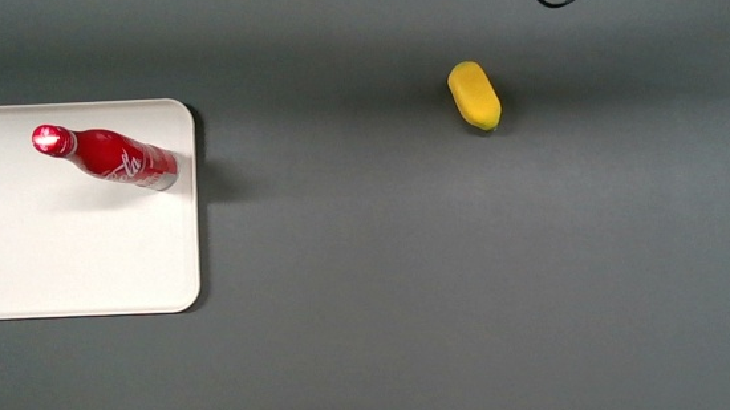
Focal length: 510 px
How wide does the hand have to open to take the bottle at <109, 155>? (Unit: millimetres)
49 mm
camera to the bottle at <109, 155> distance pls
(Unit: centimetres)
52 cm
